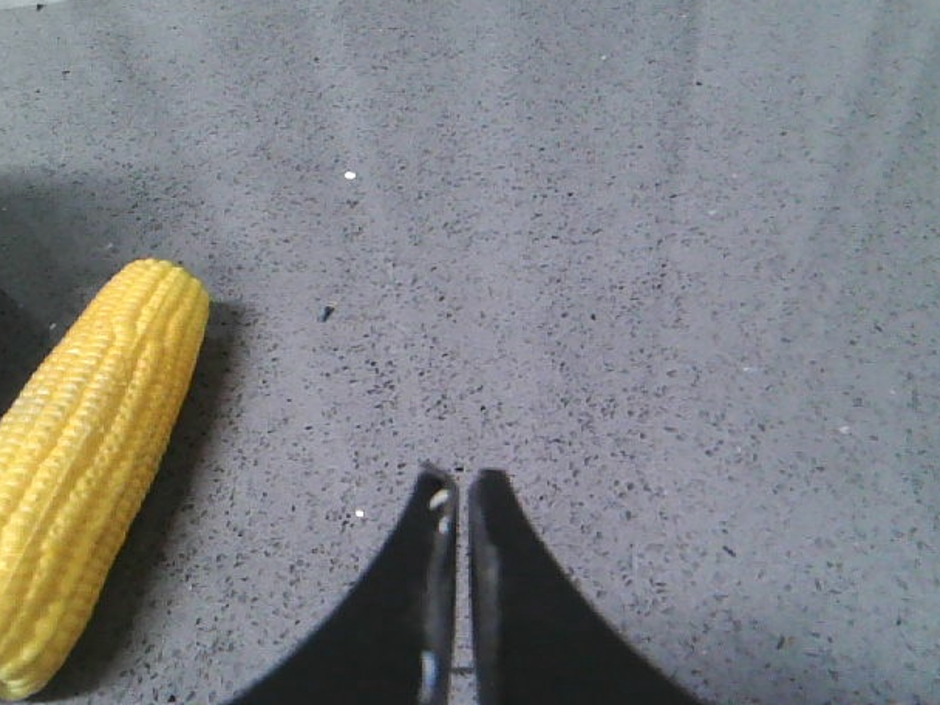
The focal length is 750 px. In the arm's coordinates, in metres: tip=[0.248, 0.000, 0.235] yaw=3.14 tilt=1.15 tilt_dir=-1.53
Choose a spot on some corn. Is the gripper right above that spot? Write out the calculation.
Corn: pixel (56, 487)
Going straight down, the gripper lands: below the picture
Error right in the picture ≈ -0.128 m
Error up in the picture ≈ 0.066 m
Picture right, in the arm's axes = (cos(yaw), sin(yaw)) = (cos(3.14), sin(3.14)) = (-1.000, 0.002)
Picture up, in the arm's axes = (-sin(yaw), cos(yaw)) = (-0.002, -1.000)
Move = error right * picture right + error up * picture up = -0.128 * (-1.000, 0.002) + 0.066 * (-0.002, -1.000) = (0.128, -0.066) m
Goal = tip + move = (0.248, 0.000) + (0.128, -0.066) = (0.376, -0.066) m
Distance to move = sqrt(0.128^2 + (-0.066)^2) = 0.144 m
Lined up (within 0.02 m)? 0.144 >= 0.02, so no
